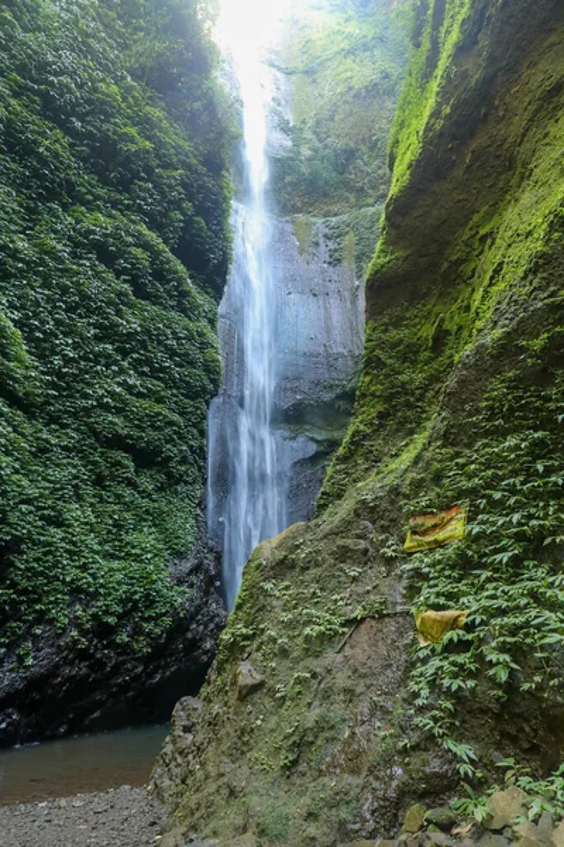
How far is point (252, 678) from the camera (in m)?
4.38
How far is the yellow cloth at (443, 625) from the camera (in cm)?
345.9
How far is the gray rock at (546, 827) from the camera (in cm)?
211.9
